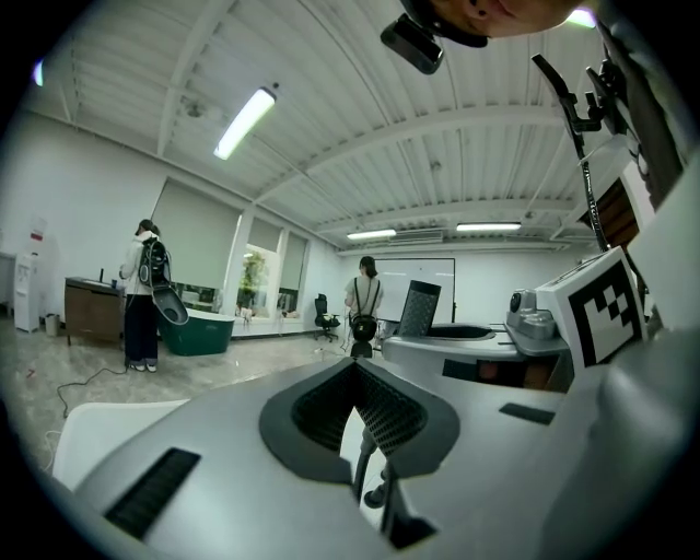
Which is nearest the camera out of point x=293, y=315 and point x=453, y=198?
(A) point x=453, y=198
(B) point x=293, y=315
Answer:
A
Measure point x=453, y=198 to point x=459, y=313, straight line.
(A) 1.0 metres
(B) 1.6 metres
(C) 2.6 metres
(D) 4.2 metres
Answer:
C
Depth estimate for point x=327, y=148, please.
(A) 0.8 metres
(B) 3.8 metres
(C) 1.8 metres
Answer:
C
How far into the scene is point x=459, y=313, counting from the camera?
(A) 3.5 metres
(B) 5.1 metres
Answer:
A
